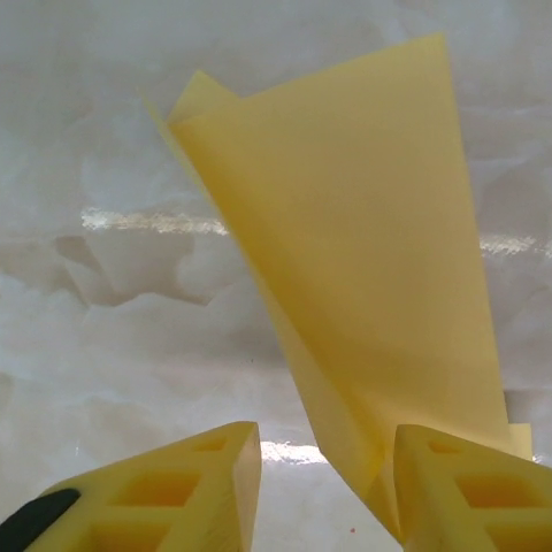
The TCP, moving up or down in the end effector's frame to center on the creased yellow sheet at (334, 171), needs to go 1.8 inches up.
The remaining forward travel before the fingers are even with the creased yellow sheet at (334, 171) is 1.9 inches.
